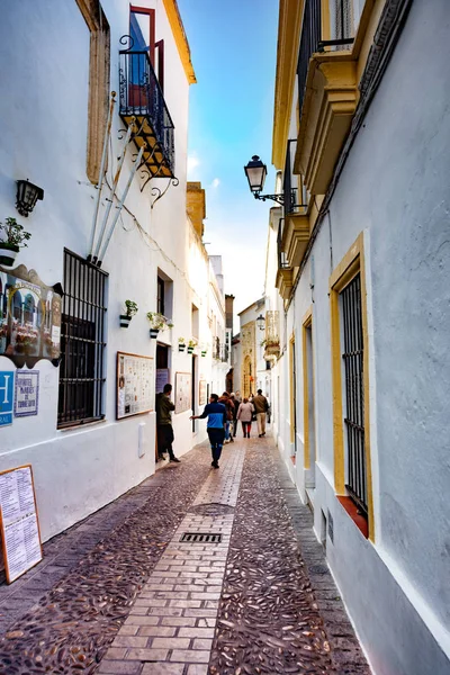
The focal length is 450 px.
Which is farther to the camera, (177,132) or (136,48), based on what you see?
(177,132)

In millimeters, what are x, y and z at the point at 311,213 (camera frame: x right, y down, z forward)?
(1078, -1557, 5668)

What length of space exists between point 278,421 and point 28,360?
10800 millimetres

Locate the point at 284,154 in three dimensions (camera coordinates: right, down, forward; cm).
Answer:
(145, -449, 1112)

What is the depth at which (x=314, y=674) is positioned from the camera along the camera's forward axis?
8.84 ft

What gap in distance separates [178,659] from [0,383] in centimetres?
273

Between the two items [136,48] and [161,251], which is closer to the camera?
[136,48]

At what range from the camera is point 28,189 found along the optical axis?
445cm

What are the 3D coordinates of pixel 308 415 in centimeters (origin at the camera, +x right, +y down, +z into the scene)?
(123, 115, 666)

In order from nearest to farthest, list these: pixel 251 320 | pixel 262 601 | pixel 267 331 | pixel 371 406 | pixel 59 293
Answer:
1. pixel 371 406
2. pixel 262 601
3. pixel 59 293
4. pixel 267 331
5. pixel 251 320

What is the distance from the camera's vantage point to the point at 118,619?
11.0 feet

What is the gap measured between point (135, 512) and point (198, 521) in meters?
0.93

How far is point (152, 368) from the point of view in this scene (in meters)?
9.09

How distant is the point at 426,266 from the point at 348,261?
60.5 inches

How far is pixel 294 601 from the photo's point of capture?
3652mm

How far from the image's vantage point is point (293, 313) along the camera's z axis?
8.92 m

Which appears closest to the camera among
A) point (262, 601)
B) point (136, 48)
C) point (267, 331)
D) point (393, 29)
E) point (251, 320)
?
point (393, 29)

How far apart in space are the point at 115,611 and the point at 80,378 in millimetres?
3261

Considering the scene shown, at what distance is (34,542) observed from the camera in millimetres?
4324

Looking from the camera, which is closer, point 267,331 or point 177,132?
point 177,132

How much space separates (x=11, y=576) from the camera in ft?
12.7

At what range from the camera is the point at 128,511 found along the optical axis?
624 cm

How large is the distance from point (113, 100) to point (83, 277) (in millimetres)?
2681
